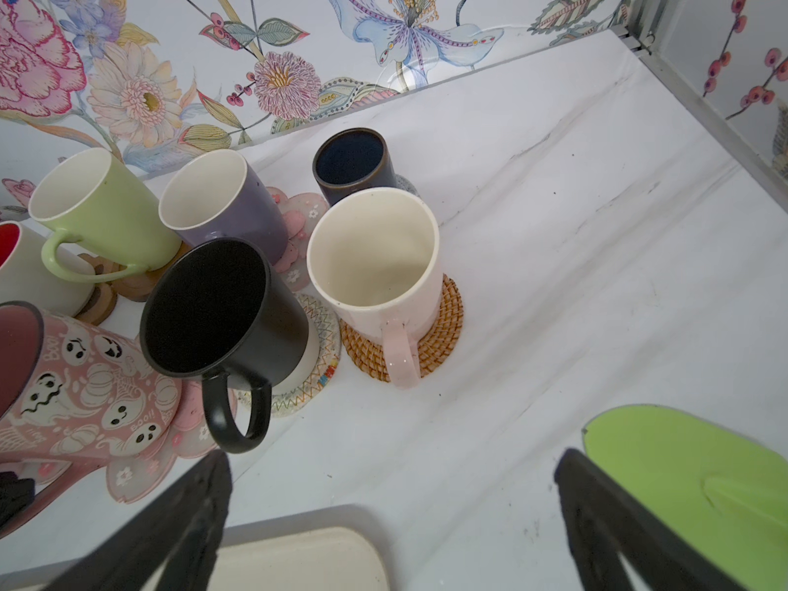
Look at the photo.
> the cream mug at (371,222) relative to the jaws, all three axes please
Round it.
left by 0 in, then up by 1 in, then forward by 6 in
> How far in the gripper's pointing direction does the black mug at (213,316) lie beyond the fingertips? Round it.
about 6 in
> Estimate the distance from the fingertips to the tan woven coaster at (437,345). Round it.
about 7 in
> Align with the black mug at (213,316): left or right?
left
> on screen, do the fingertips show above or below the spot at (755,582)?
above
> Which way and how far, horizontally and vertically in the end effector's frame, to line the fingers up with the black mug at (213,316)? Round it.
left by 5 in, then down by 2 in
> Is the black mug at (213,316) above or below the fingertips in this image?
above
